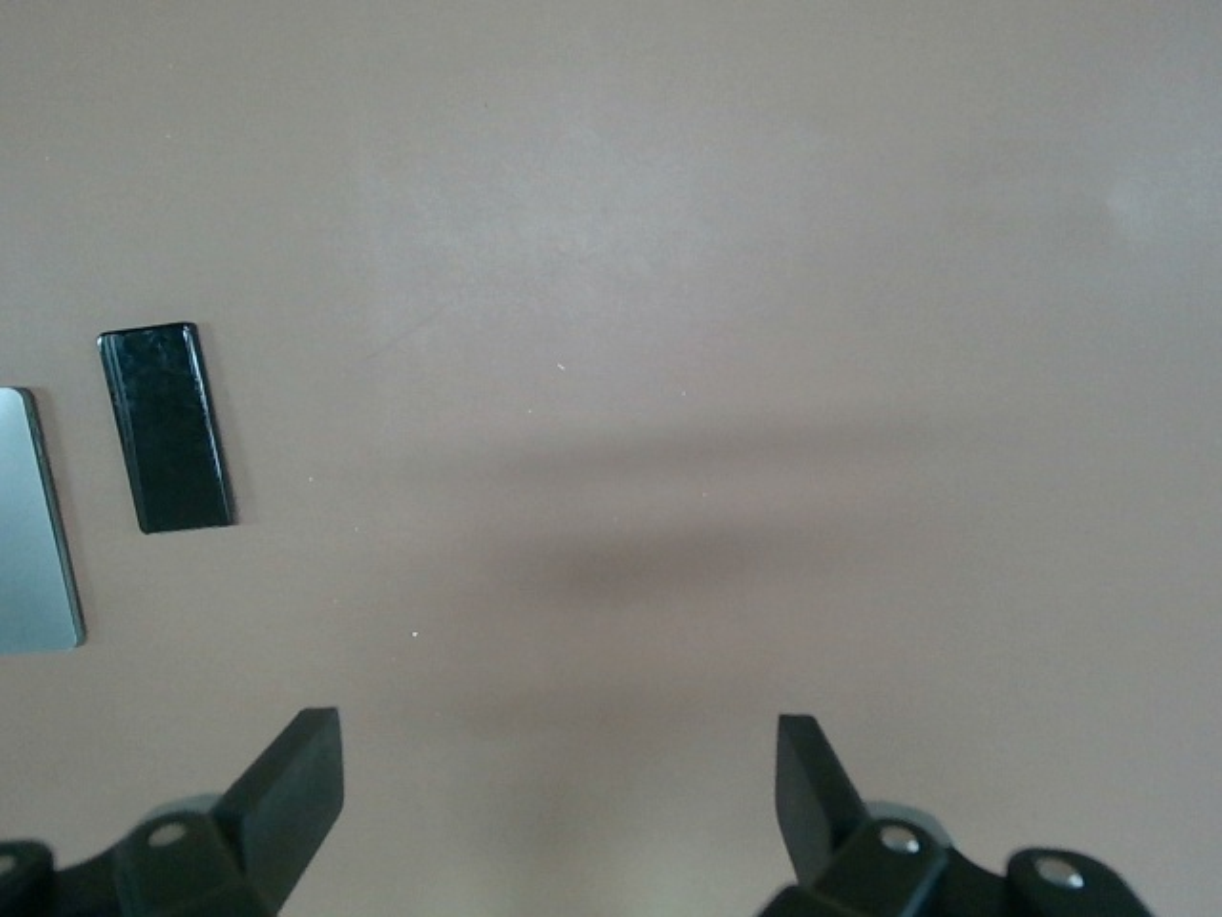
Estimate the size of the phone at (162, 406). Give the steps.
Real span ~ 15.6 cm
Edges: (146, 328), (187, 528)
Span in the image = sqrt((187 - 146)**2 + (528 - 328)**2) = 204 px
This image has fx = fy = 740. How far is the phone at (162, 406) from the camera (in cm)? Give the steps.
Distance from the camera = focal length * real span / span in the image = 740 * 15.6 / 204 = 56.6 cm
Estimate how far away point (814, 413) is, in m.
0.566
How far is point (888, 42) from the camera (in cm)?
52.0
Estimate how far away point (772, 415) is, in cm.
56.7
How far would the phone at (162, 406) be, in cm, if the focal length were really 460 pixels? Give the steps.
Distance from the camera = focal length * real span / span in the image = 460 * 15.6 / 204 = 35.2 cm
